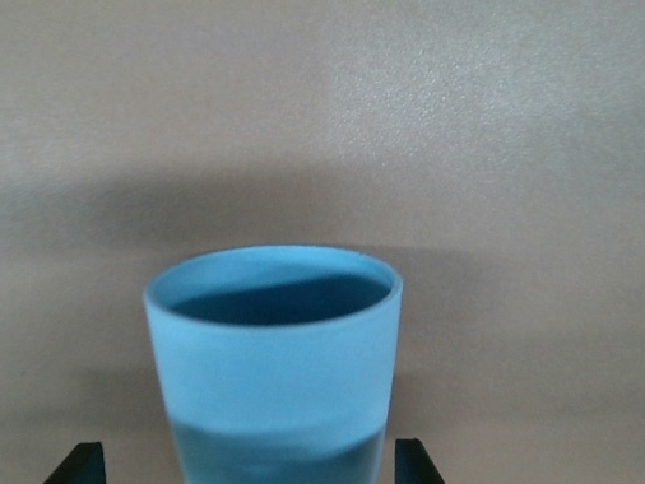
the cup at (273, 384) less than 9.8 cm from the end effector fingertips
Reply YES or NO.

YES

